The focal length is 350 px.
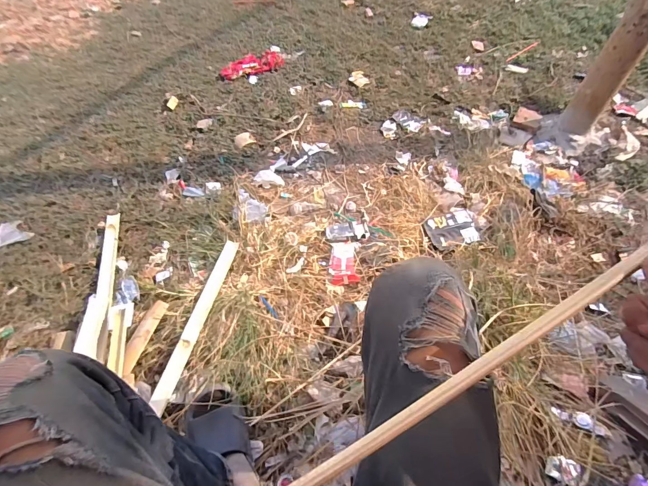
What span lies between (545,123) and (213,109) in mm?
1250

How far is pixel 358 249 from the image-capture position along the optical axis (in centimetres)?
99.7

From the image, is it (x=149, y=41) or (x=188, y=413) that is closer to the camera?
(x=188, y=413)

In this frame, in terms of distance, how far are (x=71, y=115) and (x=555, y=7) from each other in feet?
7.64

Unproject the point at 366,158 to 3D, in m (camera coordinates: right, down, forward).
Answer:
(0.149, -0.300, 1.240)

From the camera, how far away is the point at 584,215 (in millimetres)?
1060

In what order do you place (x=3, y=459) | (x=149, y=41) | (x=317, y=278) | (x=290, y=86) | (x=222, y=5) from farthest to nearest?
(x=222, y=5) → (x=149, y=41) → (x=290, y=86) → (x=317, y=278) → (x=3, y=459)

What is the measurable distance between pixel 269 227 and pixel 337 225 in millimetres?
204

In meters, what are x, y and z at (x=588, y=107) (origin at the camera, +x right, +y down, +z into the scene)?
(0.899, -0.461, 1.191)

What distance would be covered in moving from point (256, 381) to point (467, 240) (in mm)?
676

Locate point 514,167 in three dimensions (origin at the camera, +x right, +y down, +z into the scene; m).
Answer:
(0.649, -0.257, 1.197)

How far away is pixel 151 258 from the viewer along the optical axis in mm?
964

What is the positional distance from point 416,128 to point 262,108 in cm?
59.3

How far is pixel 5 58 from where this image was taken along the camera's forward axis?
1.51 meters

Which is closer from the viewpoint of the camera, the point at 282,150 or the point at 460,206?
the point at 460,206

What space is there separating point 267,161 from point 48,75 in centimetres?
105.4

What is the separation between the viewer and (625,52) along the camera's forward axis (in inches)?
40.73

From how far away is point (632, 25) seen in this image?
987mm

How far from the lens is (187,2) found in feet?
5.93

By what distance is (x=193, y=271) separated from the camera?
95.3cm

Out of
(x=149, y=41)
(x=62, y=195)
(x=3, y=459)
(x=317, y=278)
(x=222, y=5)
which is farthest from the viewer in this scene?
(x=222, y=5)

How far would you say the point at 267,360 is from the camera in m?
0.81

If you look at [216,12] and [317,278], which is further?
[216,12]
